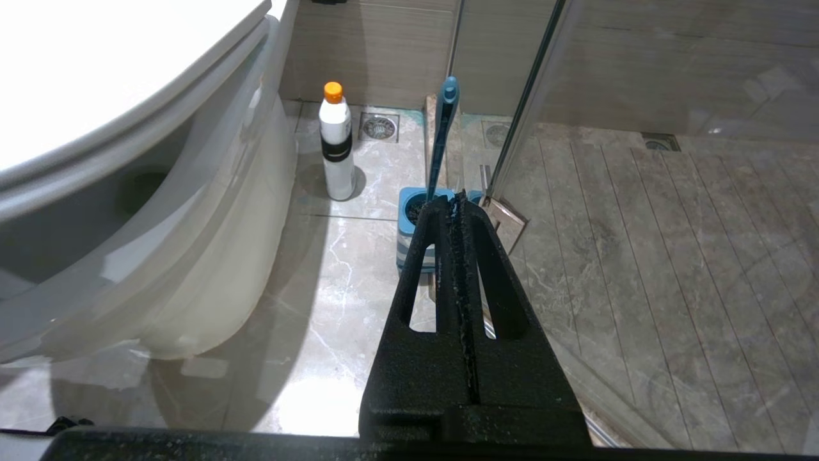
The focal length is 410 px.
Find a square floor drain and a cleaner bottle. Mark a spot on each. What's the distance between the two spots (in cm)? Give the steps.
Square floor drain: pixel (379, 123), depth ≈ 102.4 cm
Cleaner bottle: pixel (334, 113), depth ≈ 71.7 cm
Offset across the image ≈ 8.4 cm
Depth offset = 102.4 - 71.7 = 30.7 cm
Distance = √(offset across the image² + depth offset²) = √(8.4² + 30.7²) = 31.8 cm
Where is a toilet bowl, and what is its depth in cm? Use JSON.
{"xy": [109, 199], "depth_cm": 60.0}
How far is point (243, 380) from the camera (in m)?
0.687
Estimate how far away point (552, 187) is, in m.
0.449
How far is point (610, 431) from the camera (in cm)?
65.7
